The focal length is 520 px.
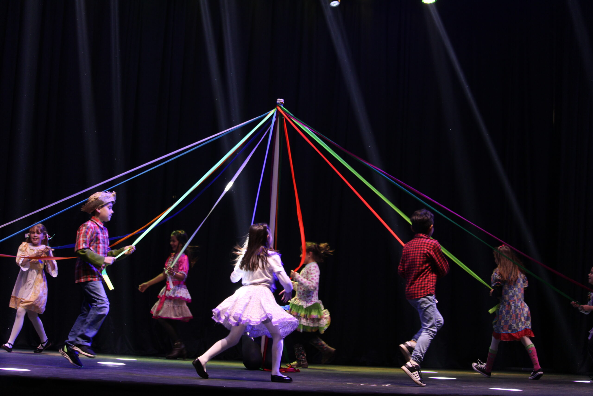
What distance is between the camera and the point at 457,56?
24.4 feet

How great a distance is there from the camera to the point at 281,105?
5.28 meters

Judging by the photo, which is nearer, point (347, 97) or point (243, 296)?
point (243, 296)

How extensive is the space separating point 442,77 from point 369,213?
2249mm

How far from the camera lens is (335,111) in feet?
23.7

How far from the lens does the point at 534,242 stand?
6.97 metres

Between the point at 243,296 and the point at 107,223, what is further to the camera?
the point at 107,223

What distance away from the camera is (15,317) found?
6.04 m

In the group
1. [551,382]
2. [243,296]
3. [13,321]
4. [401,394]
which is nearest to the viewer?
[401,394]

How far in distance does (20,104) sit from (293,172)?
3.81m

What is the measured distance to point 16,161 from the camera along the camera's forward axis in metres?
6.84

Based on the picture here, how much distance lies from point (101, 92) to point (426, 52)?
4605mm

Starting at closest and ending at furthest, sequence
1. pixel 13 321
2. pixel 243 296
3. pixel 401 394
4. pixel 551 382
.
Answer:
pixel 401 394
pixel 243 296
pixel 551 382
pixel 13 321

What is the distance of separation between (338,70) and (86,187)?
3.79m

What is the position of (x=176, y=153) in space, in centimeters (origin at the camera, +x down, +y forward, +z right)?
(-61, 714, -166)

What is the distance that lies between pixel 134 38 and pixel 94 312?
4.31 metres

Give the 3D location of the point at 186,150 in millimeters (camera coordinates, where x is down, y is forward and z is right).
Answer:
(-651, 7094, -1510)

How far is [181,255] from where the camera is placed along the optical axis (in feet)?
20.9

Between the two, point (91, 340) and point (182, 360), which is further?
point (182, 360)

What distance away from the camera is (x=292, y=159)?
278 inches

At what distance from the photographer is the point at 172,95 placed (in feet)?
23.3

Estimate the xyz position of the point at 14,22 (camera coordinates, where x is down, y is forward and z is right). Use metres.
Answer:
(-2.39, 7.06, -3.85)

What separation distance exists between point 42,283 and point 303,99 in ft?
13.2
